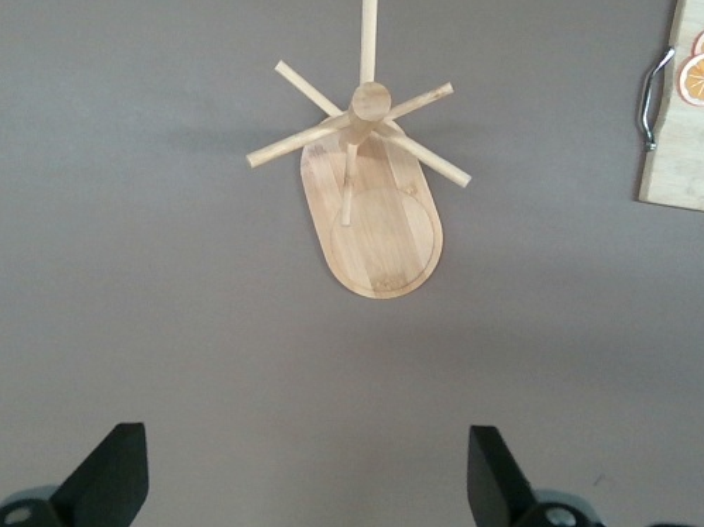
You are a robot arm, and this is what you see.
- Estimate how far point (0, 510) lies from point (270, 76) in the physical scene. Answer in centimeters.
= 56.2
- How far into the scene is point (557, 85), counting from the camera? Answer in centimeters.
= 62.7
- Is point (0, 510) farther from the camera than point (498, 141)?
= nope
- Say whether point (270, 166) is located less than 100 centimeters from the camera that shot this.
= yep
